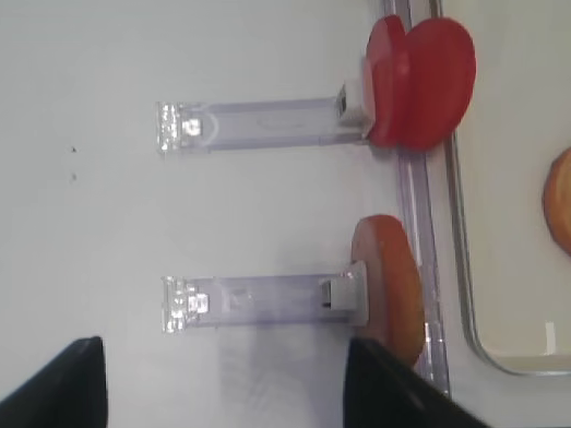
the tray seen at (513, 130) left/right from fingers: right: 20.6 cm
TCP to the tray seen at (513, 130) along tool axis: 27.5 cm
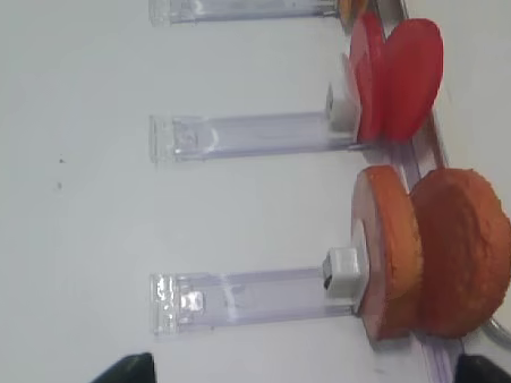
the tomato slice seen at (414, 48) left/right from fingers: right: 7.4 cm
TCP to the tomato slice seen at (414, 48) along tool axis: 27.0 cm
